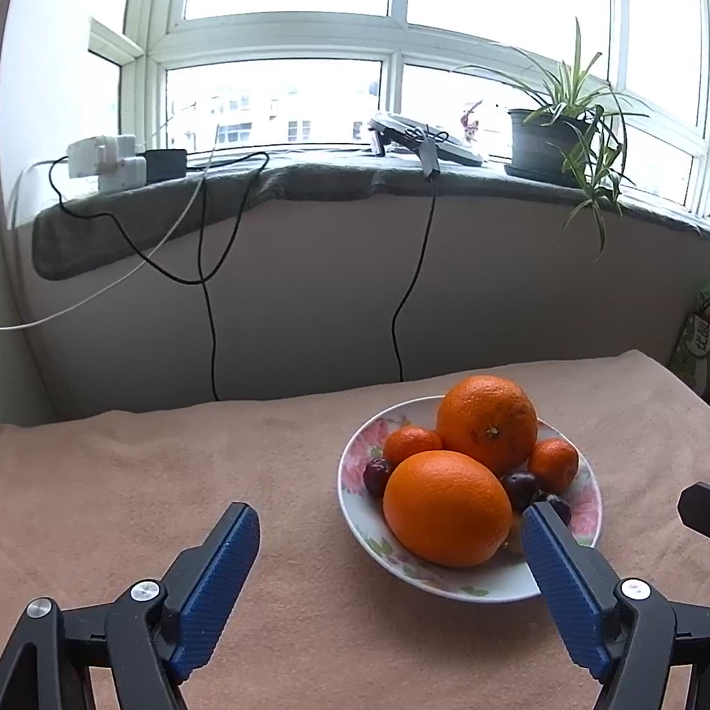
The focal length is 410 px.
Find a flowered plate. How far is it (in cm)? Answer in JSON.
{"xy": [503, 578], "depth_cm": 21.1}
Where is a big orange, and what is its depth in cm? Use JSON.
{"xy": [448, 509], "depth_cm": 20.3}
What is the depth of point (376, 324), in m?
0.502
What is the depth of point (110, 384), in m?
0.438
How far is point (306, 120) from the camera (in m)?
0.978
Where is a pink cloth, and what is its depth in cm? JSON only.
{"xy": [348, 680], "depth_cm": 17.4}
